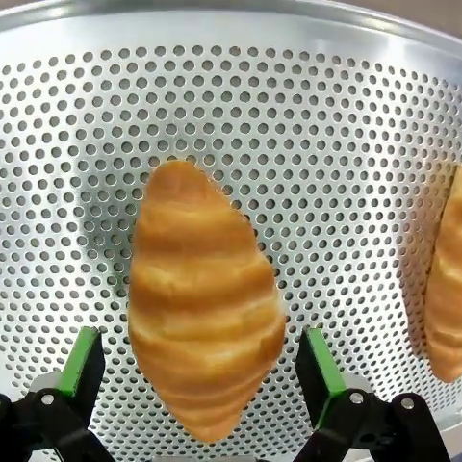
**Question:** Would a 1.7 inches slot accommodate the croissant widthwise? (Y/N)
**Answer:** N

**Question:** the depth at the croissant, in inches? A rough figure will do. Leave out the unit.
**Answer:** 5

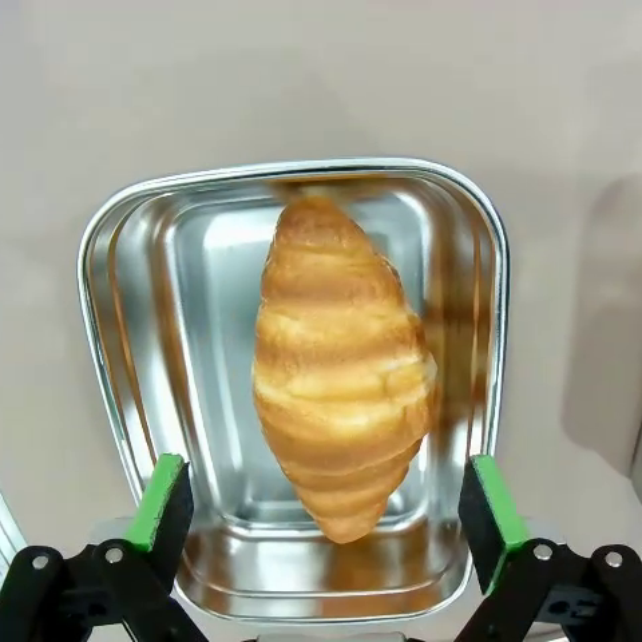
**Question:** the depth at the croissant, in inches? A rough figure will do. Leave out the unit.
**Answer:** 6

